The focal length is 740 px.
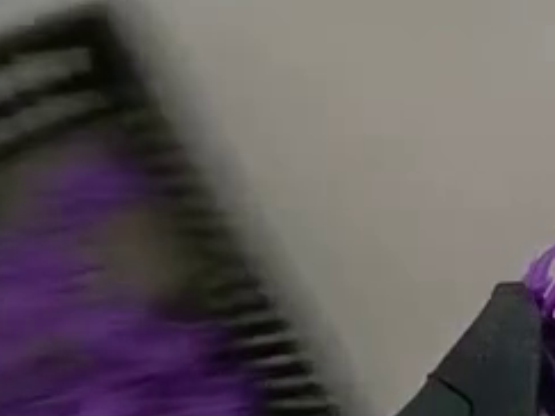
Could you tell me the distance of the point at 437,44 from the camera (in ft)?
0.828

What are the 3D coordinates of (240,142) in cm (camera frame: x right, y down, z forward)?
(-1.0, -2.0, 23.3)

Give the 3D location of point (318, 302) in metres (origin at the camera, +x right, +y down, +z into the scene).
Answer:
(0.013, 0.029, 0.229)

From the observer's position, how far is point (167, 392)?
0.208m

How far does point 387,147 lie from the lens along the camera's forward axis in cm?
24.2

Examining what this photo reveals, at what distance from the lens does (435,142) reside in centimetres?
24.6

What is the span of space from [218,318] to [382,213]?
0.202 ft

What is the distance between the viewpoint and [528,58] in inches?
10.18

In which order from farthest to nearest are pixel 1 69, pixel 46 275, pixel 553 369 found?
pixel 46 275, pixel 1 69, pixel 553 369

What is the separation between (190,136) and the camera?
0.755 feet

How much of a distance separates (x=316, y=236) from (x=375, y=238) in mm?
19

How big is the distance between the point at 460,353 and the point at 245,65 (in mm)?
173

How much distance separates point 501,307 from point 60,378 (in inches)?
5.68

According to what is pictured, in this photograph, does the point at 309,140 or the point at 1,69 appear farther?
the point at 309,140

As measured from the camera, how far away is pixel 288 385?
214 mm

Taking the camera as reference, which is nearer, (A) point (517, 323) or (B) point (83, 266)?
(A) point (517, 323)

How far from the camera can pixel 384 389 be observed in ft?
0.750

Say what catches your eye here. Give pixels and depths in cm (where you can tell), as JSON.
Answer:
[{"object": "purple basket", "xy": [51, 296], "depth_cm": 20.9}, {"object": "purple trinket", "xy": [551, 277]}]
